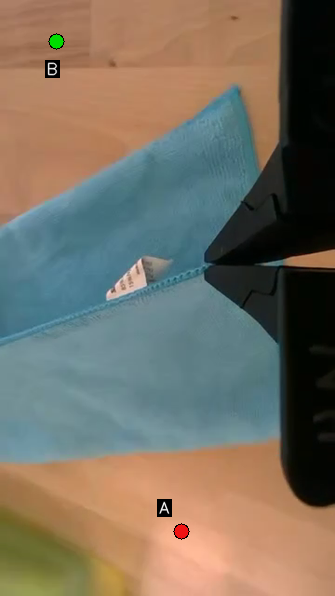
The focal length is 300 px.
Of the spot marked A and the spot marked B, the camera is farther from the spot marked A.
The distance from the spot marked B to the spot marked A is 38 centimeters.
